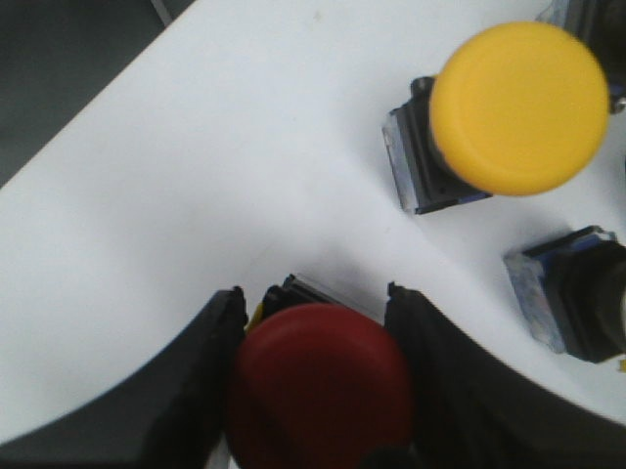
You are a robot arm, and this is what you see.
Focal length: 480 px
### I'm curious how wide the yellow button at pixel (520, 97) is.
37 mm

